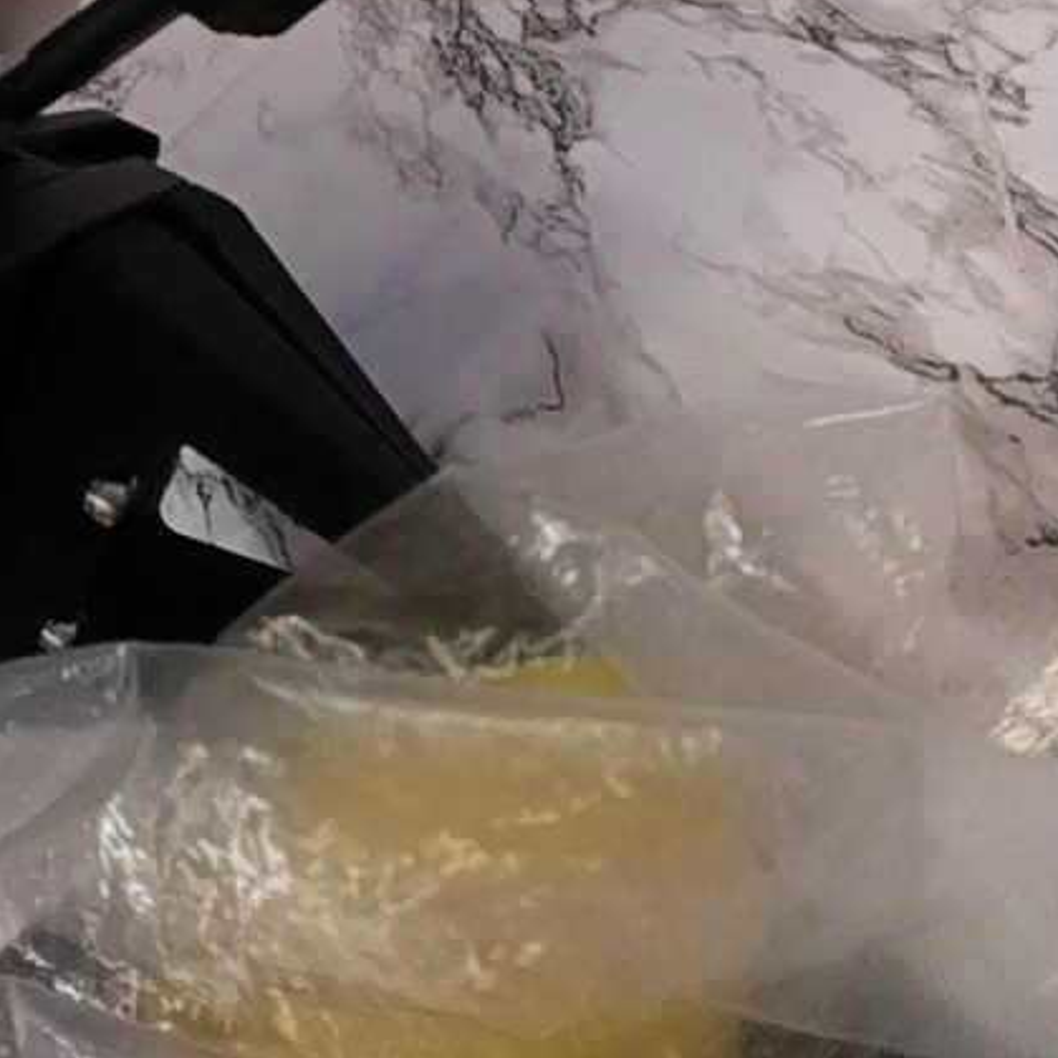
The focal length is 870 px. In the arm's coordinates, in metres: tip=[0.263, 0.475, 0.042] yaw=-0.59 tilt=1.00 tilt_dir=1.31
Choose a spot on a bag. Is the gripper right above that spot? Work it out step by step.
Bag: at (690, 622)
Where the gripper would land: (520, 920)
Gap right in the picture ~ 0.031 m
Gap up in the picture ~ 0.038 m
Picture right, in the arm's axes = (cos(yaw), sin(yaw)) = (cos(-0.59), sin(-0.59)) = (0.831, -0.556)
Picture up, in the arm's axes = (-sin(yaw), cos(yaw)) = (0.556, 0.831)
Move = gap right * picture right + gap up * picture up = 0.031 * (0.831, -0.556) + 0.038 * (0.556, 0.831) = (0.047, 0.014) m
New position = tip + move = (0.263, 0.475) + (0.047, 0.014) = (0.310, 0.489) m
Length of the move = sqrt(0.047**2 + 0.014**2) = 0.049 m
Lined up (within 0.02 m)? 0.049 >= 0.02, so no
